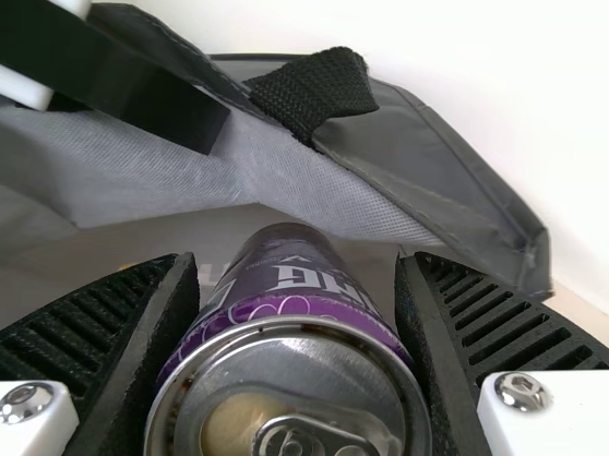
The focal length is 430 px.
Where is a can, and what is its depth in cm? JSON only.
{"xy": [289, 398], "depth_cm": 8.1}
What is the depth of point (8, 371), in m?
0.07
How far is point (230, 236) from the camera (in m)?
0.36
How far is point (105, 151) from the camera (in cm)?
17.5
